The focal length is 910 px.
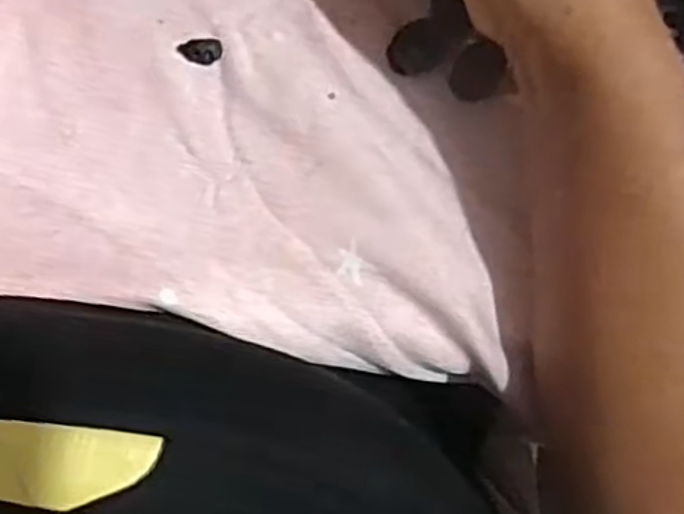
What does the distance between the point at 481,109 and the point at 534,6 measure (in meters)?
0.067

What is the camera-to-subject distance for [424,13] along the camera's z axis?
13.14 inches

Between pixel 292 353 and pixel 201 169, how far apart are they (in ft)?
0.235

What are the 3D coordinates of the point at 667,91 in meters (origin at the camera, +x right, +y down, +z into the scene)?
(0.095, -0.048, 0.273)

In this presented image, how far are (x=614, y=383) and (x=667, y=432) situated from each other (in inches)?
0.86

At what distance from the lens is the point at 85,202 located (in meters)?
0.310

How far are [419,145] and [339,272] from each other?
5.5 centimetres

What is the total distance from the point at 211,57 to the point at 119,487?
0.158 m

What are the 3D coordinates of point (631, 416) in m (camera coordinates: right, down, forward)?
(0.092, 0.051, 0.291)

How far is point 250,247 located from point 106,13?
9.7cm

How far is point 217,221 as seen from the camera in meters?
0.316

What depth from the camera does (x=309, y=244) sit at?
12.60 inches

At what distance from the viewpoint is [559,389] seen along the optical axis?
0.317m

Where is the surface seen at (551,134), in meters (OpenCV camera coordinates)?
(0.066, -0.038, 0.291)

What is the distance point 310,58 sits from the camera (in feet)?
1.082

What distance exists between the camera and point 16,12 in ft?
1.033

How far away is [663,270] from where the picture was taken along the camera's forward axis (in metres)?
0.281

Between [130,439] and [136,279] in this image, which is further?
[136,279]

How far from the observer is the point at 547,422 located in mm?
326
